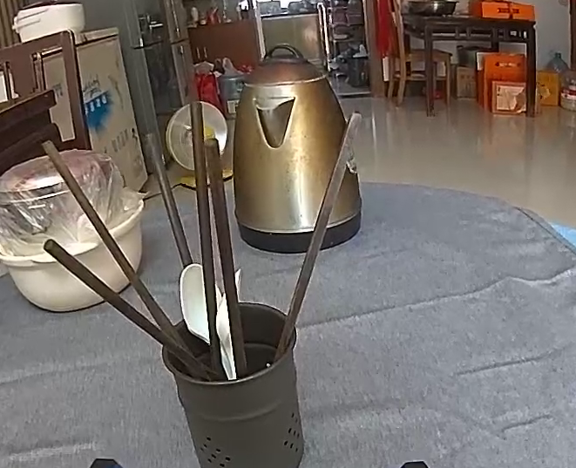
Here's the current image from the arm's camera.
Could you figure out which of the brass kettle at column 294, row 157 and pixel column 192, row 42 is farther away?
pixel column 192, row 42

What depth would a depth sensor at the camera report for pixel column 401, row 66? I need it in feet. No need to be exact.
14

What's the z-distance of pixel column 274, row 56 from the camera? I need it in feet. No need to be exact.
2

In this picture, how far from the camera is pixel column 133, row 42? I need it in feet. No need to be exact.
9

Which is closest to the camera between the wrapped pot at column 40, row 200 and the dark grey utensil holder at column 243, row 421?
dark grey utensil holder

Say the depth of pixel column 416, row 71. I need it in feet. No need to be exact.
14

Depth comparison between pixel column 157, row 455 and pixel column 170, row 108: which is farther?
pixel column 170, row 108

